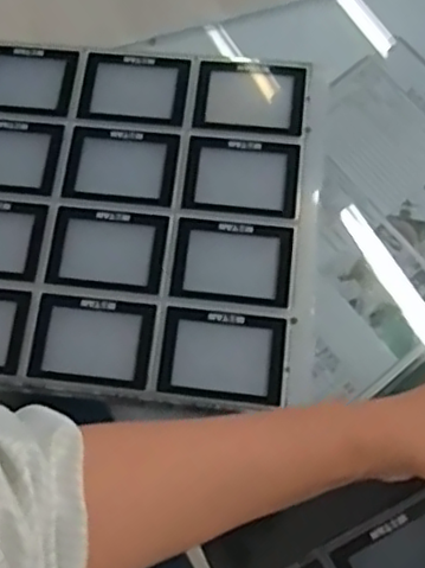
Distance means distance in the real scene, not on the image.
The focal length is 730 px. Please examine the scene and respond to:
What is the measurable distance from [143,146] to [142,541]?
0.968 ft

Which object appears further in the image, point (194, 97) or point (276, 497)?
point (194, 97)

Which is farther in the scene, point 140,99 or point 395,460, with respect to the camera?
point 140,99

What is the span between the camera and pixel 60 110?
570 mm

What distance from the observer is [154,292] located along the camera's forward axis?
1.737 ft

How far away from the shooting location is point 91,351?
52.2 cm

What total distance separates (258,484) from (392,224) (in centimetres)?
26.8

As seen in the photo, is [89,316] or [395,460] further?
[89,316]

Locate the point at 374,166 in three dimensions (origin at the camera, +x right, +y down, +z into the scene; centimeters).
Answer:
(13.3, -9.6, 59.3)

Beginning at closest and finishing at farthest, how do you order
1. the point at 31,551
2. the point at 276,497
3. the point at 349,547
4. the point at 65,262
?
the point at 31,551
the point at 276,497
the point at 349,547
the point at 65,262

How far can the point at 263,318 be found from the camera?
51.9 centimetres

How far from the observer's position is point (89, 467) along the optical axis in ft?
1.24

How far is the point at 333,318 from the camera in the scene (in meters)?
0.55

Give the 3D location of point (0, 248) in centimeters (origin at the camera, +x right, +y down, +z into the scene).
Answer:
(-16.0, -2.7, 54.2)

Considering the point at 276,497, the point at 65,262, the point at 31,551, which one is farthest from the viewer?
the point at 65,262

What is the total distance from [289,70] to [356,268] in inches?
6.51

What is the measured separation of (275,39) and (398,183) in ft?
0.55

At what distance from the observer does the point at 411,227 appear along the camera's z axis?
585 millimetres

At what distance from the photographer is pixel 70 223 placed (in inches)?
21.38

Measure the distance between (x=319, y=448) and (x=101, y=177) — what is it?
0.875 feet

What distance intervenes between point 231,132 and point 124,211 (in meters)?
0.10

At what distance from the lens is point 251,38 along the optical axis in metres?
0.64

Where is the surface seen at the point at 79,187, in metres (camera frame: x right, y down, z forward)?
(-0.102, -0.074, 0.551)
